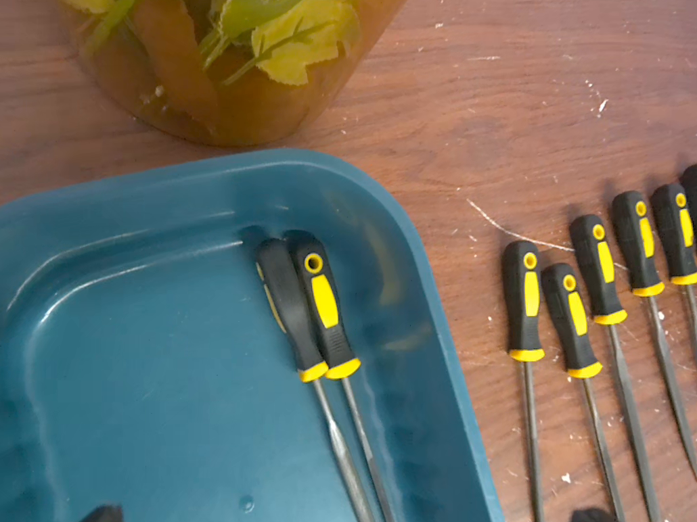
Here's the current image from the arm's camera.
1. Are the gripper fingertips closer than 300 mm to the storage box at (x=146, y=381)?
Yes
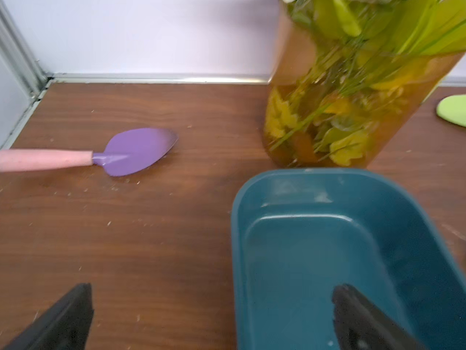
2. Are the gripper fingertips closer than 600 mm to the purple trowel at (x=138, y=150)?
Yes
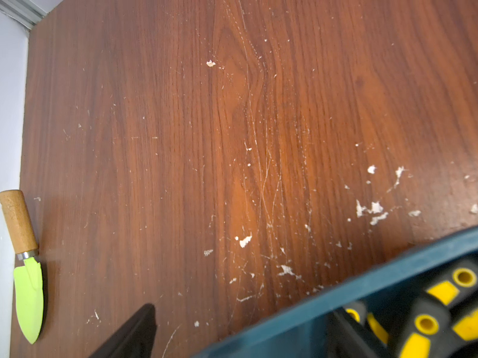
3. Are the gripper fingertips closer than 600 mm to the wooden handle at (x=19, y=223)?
Yes
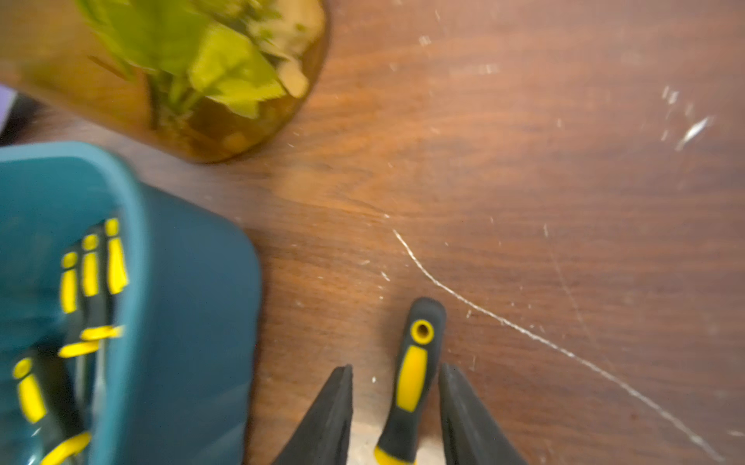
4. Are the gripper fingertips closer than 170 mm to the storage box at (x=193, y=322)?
Yes
